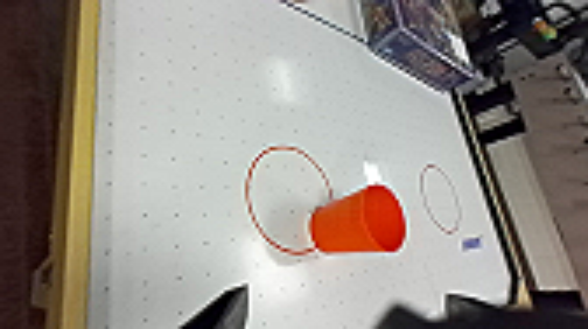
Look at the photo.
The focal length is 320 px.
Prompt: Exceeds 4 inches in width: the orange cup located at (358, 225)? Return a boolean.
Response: False

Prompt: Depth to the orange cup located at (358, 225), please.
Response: ~31.0 centimeters.

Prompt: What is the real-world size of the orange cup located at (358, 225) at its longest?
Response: ~10.2 centimeters.

